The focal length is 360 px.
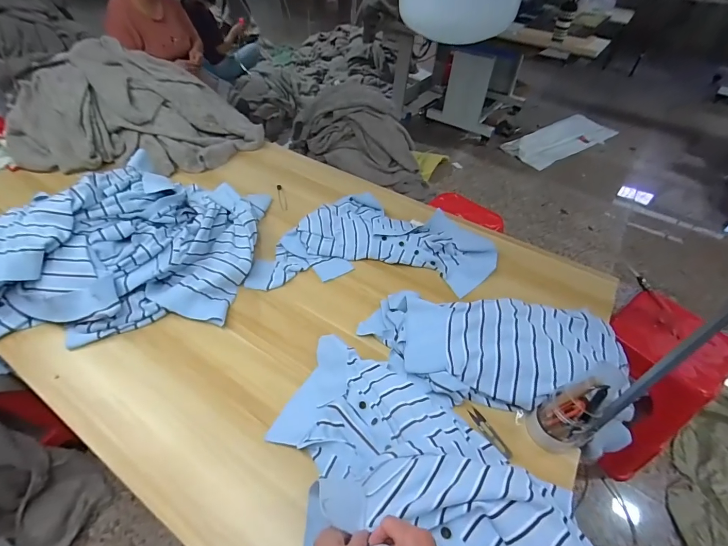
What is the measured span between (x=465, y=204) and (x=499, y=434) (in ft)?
3.596

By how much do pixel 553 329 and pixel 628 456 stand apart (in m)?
0.922

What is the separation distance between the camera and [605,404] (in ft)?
1.978

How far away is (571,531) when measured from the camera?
0.512 meters

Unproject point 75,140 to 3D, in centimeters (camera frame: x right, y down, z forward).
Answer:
(-91.5, -42.0, 115.3)

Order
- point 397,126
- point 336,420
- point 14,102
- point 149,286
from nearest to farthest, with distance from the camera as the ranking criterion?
point 336,420 < point 149,286 < point 14,102 < point 397,126

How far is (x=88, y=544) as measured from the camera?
3.731 ft

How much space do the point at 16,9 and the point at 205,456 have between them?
2460mm

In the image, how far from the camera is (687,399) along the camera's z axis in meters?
1.074

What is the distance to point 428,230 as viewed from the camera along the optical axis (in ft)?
3.467

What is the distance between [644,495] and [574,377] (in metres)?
1.022

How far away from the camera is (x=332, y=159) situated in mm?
2187

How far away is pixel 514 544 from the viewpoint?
477mm

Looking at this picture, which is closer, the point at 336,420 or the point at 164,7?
the point at 336,420

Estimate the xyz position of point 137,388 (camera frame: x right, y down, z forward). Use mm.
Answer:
(-444, 227, 712)

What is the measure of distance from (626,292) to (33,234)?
97.35 inches

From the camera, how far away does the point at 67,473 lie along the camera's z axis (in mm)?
1187

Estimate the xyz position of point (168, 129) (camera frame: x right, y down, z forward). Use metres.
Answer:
(-0.672, -0.496, 1.252)

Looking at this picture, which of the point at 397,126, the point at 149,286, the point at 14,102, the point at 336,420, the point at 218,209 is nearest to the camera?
the point at 336,420

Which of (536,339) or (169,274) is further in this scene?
(169,274)

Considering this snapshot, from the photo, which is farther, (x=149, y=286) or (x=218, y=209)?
(x=218, y=209)

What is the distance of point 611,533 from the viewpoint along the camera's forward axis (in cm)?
119.7

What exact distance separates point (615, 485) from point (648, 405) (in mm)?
354
